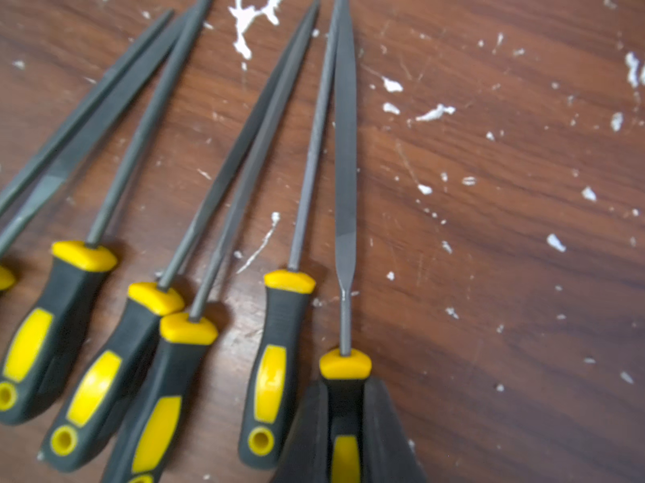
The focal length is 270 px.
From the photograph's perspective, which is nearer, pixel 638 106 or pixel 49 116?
pixel 638 106

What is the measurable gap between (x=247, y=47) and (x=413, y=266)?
0.103 m

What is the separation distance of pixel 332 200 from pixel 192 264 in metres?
0.059

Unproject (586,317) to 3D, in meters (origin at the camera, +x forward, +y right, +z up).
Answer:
(0.094, 0.095, -0.025)

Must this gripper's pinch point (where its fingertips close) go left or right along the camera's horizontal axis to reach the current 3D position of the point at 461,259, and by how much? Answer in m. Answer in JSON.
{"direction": "right", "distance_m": 0.047}

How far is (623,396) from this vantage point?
0.092m

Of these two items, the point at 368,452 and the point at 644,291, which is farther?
the point at 644,291

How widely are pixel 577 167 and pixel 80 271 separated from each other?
182mm

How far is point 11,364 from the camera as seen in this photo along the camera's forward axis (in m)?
0.094

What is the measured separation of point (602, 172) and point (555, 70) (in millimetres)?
39

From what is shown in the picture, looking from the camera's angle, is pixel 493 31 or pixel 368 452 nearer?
pixel 368 452

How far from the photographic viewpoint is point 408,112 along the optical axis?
0.102 meters

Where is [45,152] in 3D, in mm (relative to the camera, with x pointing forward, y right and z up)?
(110, -108, 32)

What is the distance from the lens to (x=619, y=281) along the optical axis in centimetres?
9.3

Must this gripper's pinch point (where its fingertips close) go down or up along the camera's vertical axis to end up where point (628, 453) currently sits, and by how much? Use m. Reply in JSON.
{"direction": "down", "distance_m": 0.019}

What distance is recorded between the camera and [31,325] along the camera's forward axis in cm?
9.6

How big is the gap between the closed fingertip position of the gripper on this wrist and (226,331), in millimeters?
46

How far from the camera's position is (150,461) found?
89 mm

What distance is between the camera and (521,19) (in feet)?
0.328

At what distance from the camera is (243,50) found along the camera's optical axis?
0.357ft

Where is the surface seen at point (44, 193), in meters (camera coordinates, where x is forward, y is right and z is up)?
(0.110, -0.108, 0.017)

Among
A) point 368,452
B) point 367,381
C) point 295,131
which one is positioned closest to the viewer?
point 368,452

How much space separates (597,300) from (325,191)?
0.344 ft

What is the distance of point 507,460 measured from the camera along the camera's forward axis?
3.72 inches

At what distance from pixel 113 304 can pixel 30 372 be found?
2.8 cm

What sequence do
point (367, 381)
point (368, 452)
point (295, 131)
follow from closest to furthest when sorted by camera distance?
1. point (368, 452)
2. point (367, 381)
3. point (295, 131)

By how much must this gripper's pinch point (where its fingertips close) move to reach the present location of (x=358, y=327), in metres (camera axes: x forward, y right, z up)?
(0.006, 0.010, 0.021)
